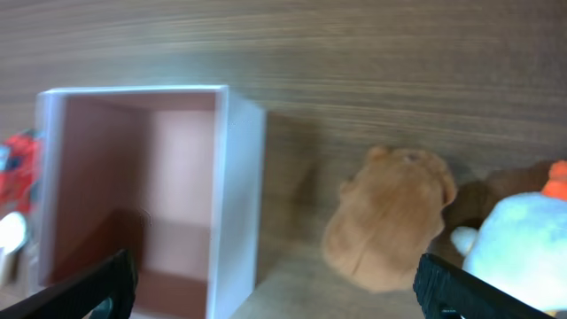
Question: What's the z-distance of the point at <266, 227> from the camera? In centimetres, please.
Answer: Around 29.0 cm.

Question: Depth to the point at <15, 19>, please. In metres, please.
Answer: Close to 0.401 m.

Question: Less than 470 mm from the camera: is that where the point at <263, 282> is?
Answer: Yes

